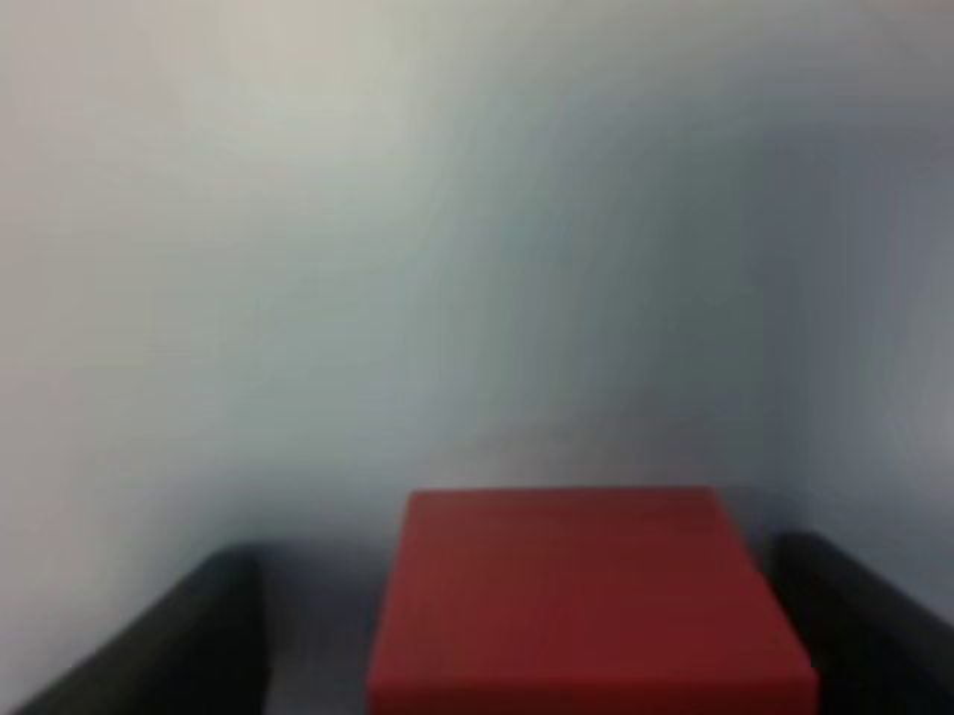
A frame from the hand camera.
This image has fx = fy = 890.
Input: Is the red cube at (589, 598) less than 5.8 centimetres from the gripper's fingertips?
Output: Yes
